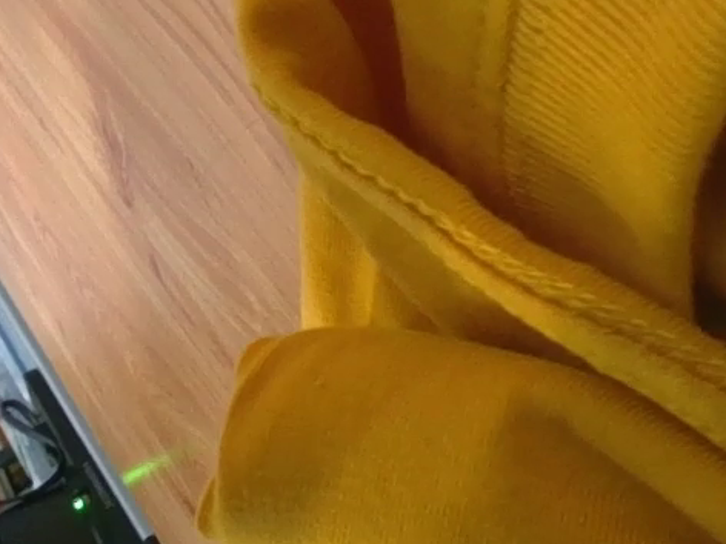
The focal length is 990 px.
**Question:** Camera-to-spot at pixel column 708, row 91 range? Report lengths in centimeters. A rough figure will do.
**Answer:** 7

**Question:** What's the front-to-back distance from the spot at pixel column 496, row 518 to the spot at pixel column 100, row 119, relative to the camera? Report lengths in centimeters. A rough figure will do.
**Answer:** 17

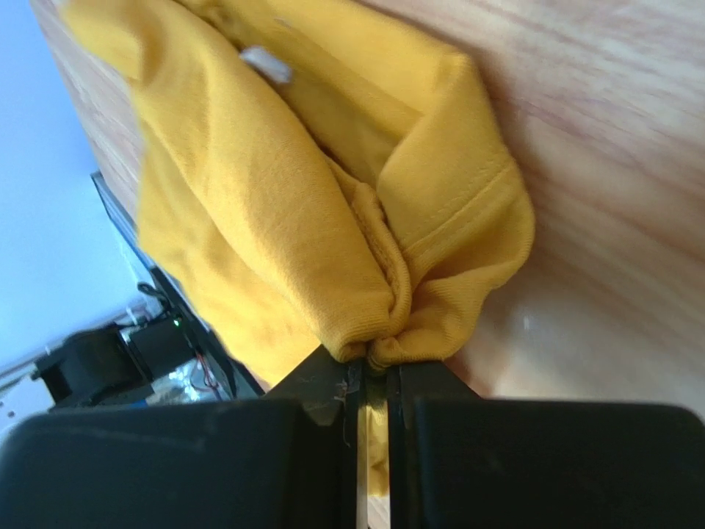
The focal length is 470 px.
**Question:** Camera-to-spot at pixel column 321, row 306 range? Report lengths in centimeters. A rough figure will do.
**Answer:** 11

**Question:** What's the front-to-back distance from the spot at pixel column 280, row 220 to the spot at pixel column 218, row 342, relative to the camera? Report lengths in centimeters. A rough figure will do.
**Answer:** 39

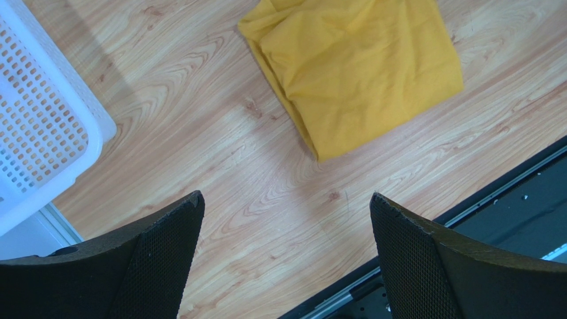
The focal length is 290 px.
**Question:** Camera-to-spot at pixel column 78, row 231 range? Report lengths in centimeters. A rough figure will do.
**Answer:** 42

